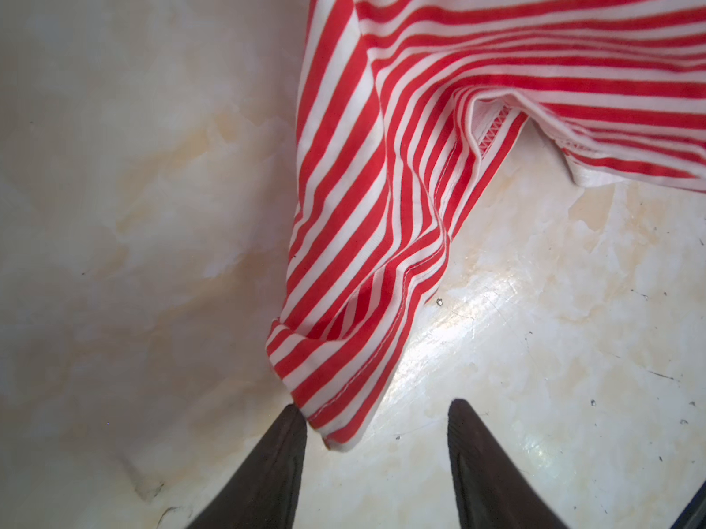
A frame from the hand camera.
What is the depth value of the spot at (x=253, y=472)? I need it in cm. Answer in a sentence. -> The depth is 6.8 centimeters.
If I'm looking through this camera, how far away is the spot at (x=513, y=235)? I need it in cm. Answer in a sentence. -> It's 16.0 centimeters away.
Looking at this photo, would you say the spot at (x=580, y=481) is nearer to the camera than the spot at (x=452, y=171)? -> No.
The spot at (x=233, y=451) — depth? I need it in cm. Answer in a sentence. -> The spot at (x=233, y=451) sits about 13.2 centimeters away.
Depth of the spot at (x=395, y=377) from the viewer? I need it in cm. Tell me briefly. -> Approximately 14.7 centimeters.
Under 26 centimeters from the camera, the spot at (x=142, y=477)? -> Yes.
